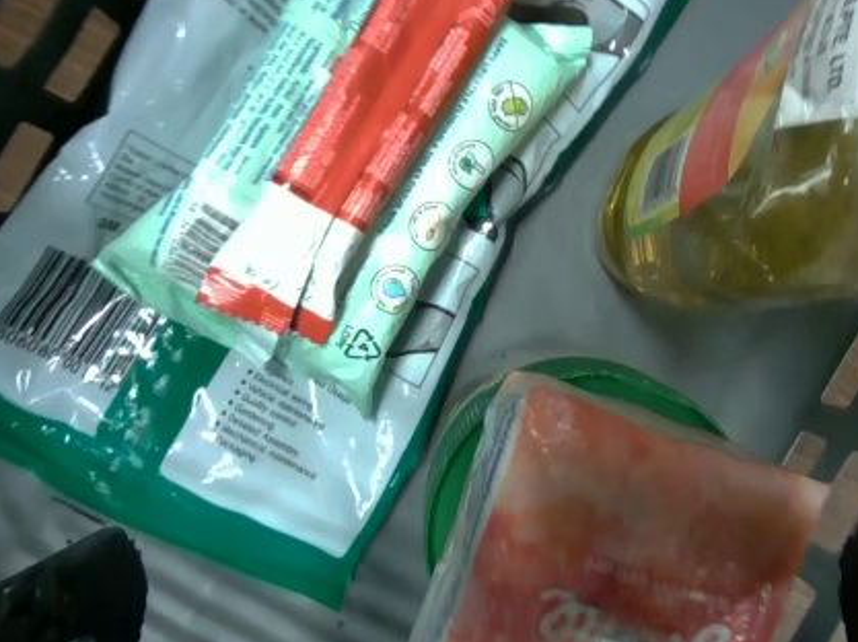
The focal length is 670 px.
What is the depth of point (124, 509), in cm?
18.9
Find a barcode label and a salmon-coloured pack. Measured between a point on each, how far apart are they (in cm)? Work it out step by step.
Barcode label: at (68, 317), depth ≈ 17.9 cm
Salmon-coloured pack: at (630, 533), depth ≈ 10.3 cm
Offset across the image ≈ 14.0 cm
Depth offset = 17.9 - 10.3 = 7.6 cm
Total distance = √(offset across the image² + depth offset²) = √(14.0² + 7.6²) = 15.9 cm
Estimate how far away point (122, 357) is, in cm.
18.3
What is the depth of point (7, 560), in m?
0.20
